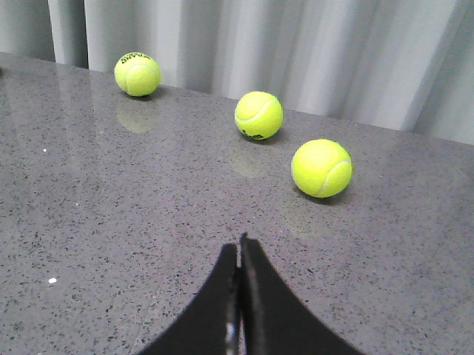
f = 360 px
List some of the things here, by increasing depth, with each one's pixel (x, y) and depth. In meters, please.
1. yellow tennis ball: [321, 168]; 0.391 m
2. yellow tennis ball: [258, 115]; 0.486 m
3. yellow tennis ball: [136, 73]; 0.544 m

